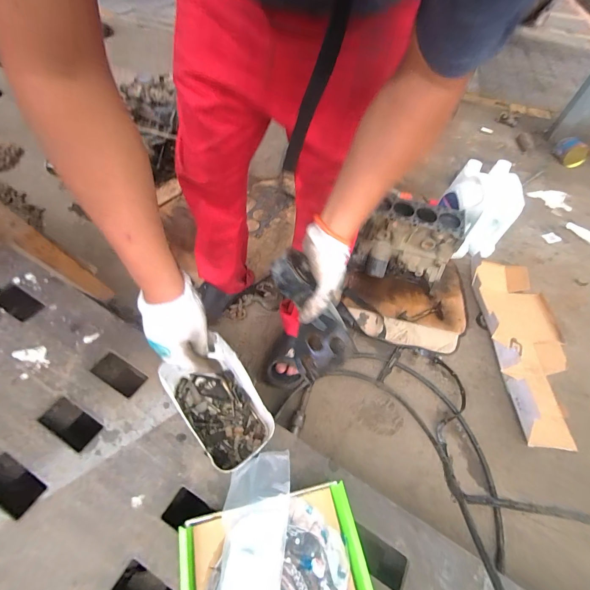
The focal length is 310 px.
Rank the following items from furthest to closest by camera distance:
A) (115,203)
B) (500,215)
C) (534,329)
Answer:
(500,215), (534,329), (115,203)

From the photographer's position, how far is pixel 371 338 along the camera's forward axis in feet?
3.258

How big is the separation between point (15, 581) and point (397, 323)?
0.995 metres

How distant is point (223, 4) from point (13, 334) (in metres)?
0.697

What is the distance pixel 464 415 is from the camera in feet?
2.857

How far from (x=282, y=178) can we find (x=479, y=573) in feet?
4.689

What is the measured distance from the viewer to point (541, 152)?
1739 mm

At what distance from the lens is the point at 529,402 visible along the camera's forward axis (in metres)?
0.820

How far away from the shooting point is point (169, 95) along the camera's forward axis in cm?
121.4

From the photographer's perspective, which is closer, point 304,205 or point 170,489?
point 170,489

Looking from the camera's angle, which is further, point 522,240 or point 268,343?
point 522,240

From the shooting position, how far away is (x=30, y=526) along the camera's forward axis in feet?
1.565

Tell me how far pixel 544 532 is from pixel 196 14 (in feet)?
4.063

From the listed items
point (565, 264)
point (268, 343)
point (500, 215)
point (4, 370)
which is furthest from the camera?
point (565, 264)

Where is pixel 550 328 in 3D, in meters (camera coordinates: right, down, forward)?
(0.871, 0.114, 1.053)

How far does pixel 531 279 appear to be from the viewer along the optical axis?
47.22 inches

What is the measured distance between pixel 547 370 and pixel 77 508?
1.250m

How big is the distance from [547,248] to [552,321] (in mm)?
454

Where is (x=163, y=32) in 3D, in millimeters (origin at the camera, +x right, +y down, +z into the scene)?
(-474, -946, 1117)

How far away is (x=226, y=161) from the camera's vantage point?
611mm

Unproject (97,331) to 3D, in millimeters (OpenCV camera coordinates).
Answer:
(-414, 76, 650)

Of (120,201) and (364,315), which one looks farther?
(364,315)

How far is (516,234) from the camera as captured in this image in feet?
4.544
